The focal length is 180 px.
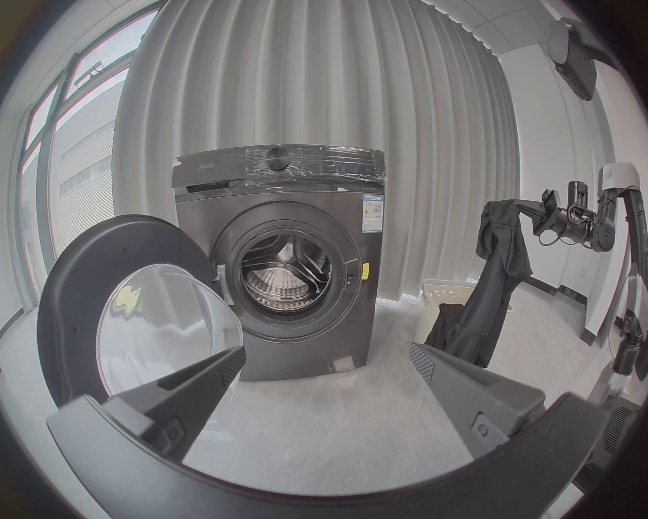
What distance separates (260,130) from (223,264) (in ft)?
2.21

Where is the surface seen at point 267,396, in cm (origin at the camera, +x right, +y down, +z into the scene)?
(-21.9, 53.3, 55.9)

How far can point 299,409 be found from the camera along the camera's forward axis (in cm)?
51.6

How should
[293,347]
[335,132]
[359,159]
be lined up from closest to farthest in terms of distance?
[359,159], [293,347], [335,132]

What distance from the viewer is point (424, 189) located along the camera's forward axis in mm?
988

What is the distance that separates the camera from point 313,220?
0.46 metres

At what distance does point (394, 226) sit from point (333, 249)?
703 mm

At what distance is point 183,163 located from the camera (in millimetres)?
339

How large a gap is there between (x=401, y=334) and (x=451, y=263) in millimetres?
804

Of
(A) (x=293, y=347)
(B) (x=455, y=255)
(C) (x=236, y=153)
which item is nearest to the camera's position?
(C) (x=236, y=153)

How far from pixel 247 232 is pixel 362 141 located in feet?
2.69

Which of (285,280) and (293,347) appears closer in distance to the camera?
(293,347)

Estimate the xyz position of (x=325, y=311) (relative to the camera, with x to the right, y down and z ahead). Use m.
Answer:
(0.005, 0.170, 0.560)

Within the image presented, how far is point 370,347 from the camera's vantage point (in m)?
0.82

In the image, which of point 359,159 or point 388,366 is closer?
point 359,159

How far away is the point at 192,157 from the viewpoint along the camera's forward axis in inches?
13.47

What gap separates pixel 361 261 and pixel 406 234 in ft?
2.18

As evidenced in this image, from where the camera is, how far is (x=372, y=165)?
17.04 inches

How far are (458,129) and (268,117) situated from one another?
1.28 m

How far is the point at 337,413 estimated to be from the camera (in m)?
0.50

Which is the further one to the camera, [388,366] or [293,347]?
[388,366]

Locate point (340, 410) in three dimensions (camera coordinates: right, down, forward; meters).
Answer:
(0.059, 0.548, 0.515)

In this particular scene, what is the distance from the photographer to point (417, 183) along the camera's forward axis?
0.99 meters
